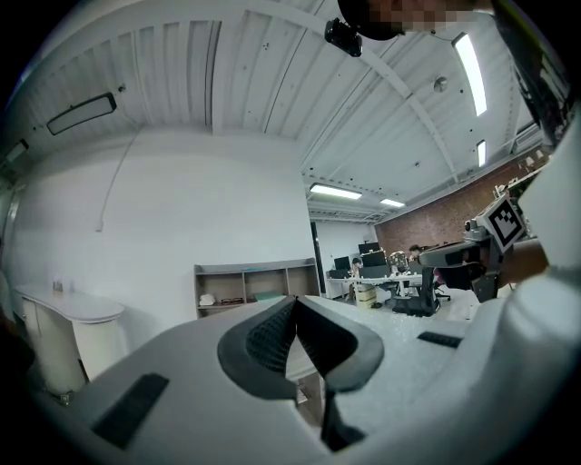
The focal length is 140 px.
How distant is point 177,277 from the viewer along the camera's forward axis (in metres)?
0.76

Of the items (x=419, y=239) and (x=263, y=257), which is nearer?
(x=263, y=257)

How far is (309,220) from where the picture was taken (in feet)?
4.37

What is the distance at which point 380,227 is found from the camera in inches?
212.31

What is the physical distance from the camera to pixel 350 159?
212.3cm

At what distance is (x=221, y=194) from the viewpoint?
1052mm

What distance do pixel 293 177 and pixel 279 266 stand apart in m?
0.94

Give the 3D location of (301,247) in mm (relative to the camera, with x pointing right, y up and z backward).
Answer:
(79, -150, -1215)

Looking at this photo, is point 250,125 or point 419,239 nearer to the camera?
point 250,125

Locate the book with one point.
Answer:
(270,295)

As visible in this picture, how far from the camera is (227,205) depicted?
105.0cm

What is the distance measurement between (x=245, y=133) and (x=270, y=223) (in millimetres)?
1151

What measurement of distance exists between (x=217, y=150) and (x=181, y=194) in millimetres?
581

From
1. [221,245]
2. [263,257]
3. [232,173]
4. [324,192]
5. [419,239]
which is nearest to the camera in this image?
[221,245]

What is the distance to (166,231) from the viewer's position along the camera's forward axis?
0.81 m

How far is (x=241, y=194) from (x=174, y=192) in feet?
1.85

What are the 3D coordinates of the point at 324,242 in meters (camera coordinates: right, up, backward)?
(0.986, -0.382, -4.205)

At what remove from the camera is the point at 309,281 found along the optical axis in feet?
3.73
